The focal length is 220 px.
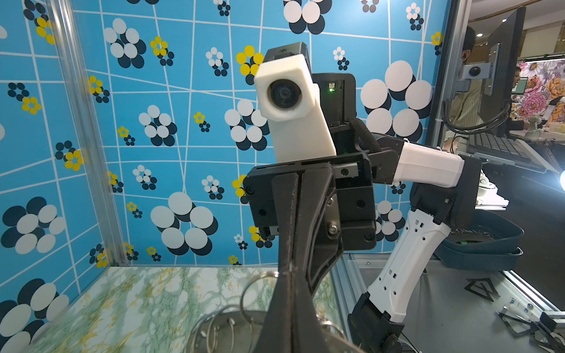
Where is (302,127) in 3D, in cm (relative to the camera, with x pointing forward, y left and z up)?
(15.9, -1.6, 3.4)

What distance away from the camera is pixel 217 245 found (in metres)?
0.792

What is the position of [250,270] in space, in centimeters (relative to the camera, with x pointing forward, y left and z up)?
(73.0, 10.0, -27.4)

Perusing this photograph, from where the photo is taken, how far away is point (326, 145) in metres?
0.167

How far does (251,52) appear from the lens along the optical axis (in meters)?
0.566

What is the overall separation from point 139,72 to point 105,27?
0.403 feet

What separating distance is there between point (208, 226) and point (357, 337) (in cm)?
51.7

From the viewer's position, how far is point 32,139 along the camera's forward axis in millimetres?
519

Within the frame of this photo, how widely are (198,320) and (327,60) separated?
0.713 metres

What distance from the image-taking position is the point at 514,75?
418 mm

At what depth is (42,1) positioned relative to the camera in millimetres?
500

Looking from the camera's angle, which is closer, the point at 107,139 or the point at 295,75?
the point at 295,75

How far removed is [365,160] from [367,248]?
6.3 cm

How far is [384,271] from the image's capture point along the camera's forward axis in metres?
0.452

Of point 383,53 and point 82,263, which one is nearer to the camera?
point 383,53

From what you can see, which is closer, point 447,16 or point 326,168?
point 326,168

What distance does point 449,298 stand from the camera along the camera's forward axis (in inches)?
24.77
